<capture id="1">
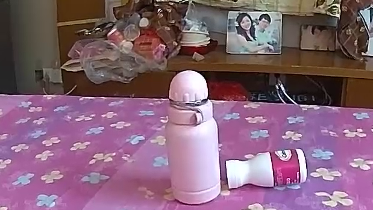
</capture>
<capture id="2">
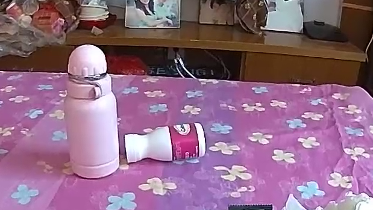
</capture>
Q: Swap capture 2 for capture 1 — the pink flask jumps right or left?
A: Right.
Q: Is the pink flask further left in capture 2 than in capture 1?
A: Yes.
